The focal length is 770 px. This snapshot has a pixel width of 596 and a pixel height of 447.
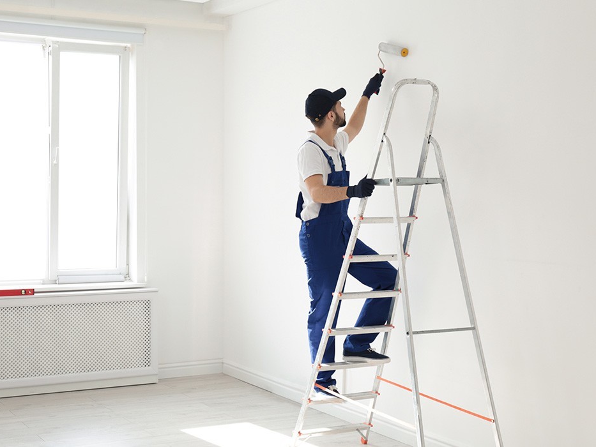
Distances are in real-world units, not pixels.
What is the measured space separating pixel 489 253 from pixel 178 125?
10.00 ft

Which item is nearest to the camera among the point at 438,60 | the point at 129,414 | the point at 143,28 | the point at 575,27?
the point at 575,27

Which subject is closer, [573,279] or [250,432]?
[573,279]

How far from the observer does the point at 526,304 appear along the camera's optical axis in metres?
3.45

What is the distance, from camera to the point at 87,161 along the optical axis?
5747mm

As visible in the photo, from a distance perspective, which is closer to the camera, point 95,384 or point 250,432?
point 250,432

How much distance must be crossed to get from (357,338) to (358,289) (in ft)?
2.50

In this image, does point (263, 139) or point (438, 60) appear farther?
point (263, 139)

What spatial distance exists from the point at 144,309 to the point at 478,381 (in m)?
2.83

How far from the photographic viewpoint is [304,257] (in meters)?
4.06

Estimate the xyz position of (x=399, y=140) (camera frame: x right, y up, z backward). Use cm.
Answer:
(55, 45, -418)

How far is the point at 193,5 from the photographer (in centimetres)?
591

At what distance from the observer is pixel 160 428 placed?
14.7 ft

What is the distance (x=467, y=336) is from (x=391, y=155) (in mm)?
974

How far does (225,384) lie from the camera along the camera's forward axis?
5.69 metres

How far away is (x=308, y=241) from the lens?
399cm

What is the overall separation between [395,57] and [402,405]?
6.24 feet

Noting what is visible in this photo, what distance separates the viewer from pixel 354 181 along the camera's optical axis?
456cm

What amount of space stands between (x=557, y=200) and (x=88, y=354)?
3547 millimetres

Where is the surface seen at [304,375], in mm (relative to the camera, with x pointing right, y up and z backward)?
(42, -1007, -5095)

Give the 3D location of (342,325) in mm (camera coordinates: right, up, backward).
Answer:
(268, -620, -4677)

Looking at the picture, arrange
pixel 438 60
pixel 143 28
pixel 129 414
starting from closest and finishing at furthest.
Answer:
1. pixel 438 60
2. pixel 129 414
3. pixel 143 28

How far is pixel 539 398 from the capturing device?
339cm
